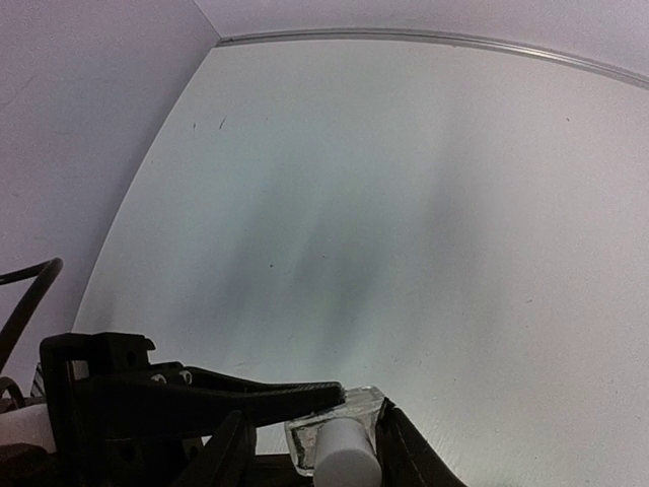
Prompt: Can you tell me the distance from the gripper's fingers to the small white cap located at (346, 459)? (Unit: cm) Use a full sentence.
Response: The small white cap located at (346, 459) is located 2.1 cm from the end effector's fingertips.

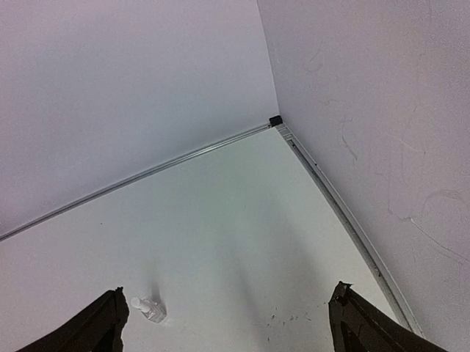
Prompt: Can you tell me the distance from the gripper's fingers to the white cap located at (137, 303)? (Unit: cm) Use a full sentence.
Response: The white cap located at (137, 303) is located 29.9 cm from the end effector's fingertips.

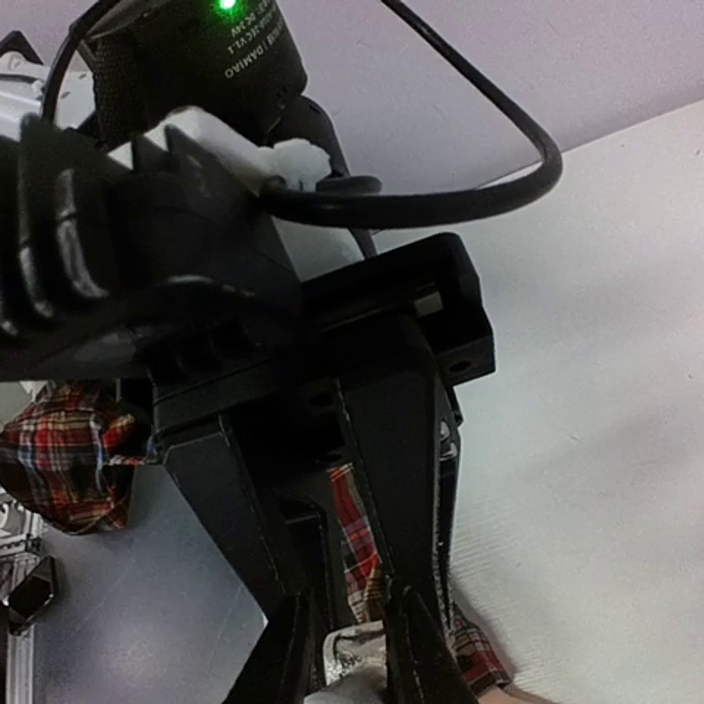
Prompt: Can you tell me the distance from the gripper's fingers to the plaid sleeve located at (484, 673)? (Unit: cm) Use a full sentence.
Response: The plaid sleeve located at (484, 673) is located 27.4 cm from the end effector's fingertips.

